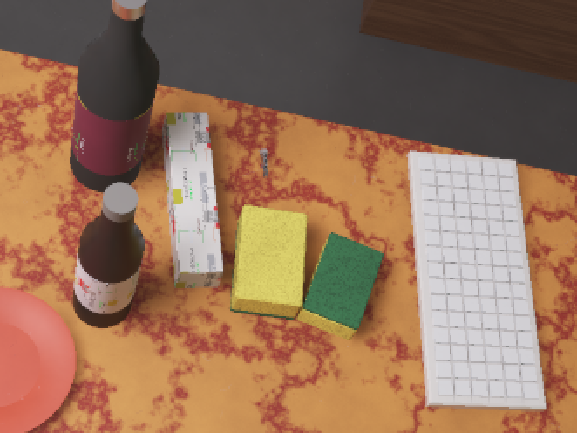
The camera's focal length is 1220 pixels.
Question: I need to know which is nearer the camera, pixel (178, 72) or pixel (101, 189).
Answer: pixel (101, 189)

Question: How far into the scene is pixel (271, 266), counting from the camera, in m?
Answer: 1.26

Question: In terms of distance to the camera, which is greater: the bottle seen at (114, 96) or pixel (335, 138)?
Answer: pixel (335, 138)

